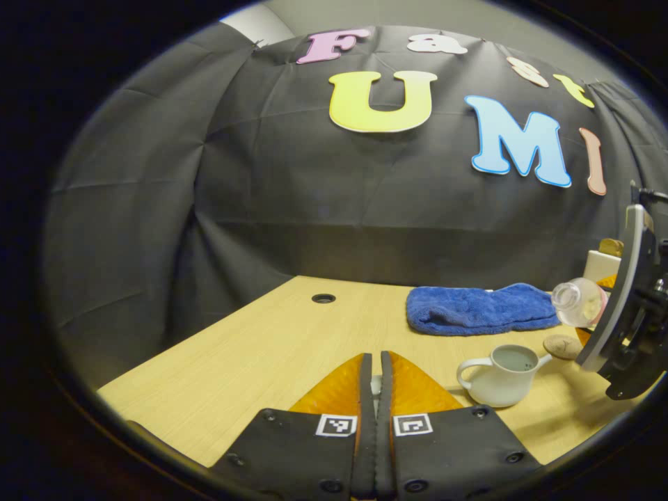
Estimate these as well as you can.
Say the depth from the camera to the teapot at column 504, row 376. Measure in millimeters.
139
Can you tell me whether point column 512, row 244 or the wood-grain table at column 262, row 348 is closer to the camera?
wood-grain table at column 262, row 348
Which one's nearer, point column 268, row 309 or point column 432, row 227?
point column 268, row 309
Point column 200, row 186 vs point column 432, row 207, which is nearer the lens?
point column 432, row 207
